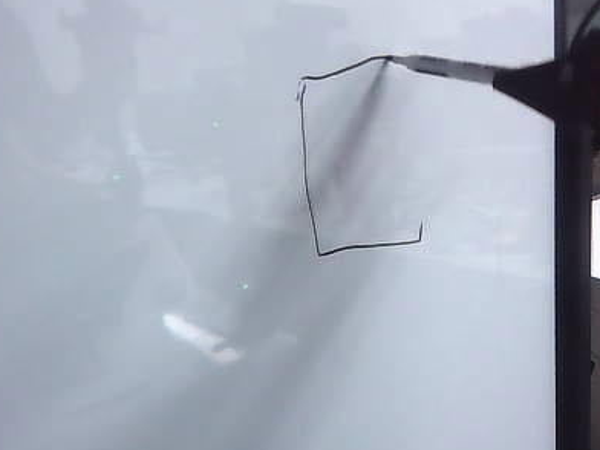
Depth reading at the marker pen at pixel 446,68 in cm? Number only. 59.1
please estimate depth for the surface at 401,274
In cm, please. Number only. 60.4
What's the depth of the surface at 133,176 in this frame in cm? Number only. 45.6
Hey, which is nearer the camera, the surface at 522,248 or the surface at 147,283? surface at 147,283
